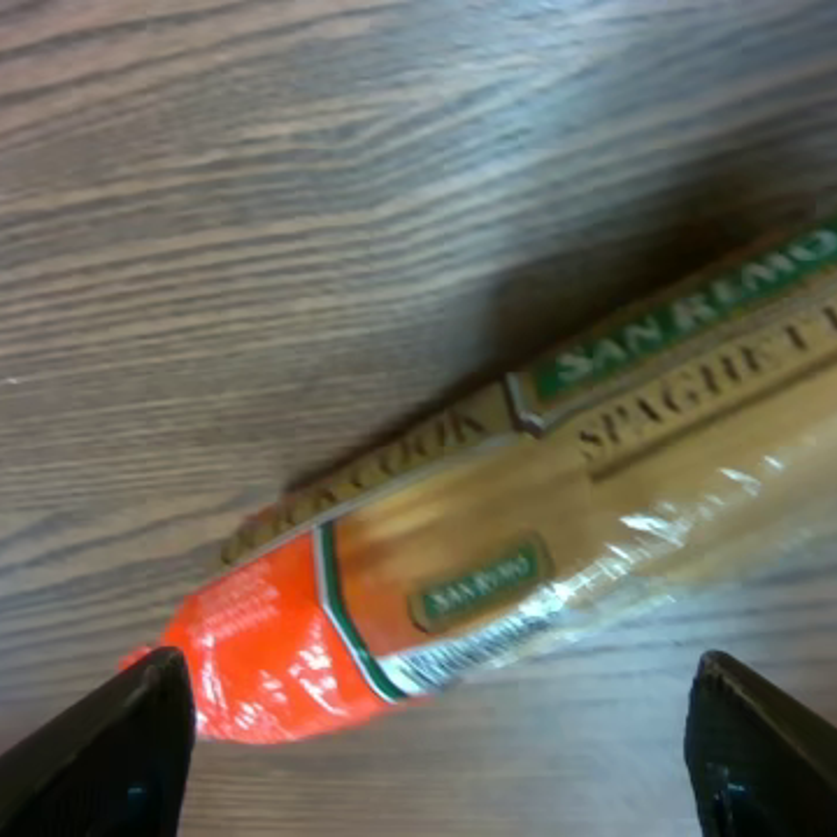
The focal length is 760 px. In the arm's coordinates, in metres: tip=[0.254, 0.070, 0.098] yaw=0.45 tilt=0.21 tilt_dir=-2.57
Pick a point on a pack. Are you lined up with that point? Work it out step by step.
Pack: at (680, 466)
Where the gripper would land: (503, 455)
Gap right in the picture ≈ 0.032 m
Gap up in the picture ≈ 0.008 m
Picture right, in the arm's axes = (cos(yaw), sin(yaw)) = (cos(0.45), sin(0.45)) = (0.900, 0.435)
Picture up, in the arm's axes = (-sin(yaw), cos(yaw)) = (-0.435, 0.900)
Move = gap right × picture right + gap up × picture up = 0.032 × (0.900, 0.435) + 0.008 × (-0.435, 0.900) = (0.025, 0.021) m
New position = tip + move = (0.254, 0.070) + (0.025, 0.021) = (0.279, 0.091) m
Length of the move = √(0.025² + 0.021²) = 0.033 m
Lined up (within 0.02 m)? 0.033 ≥ 0.02, so no
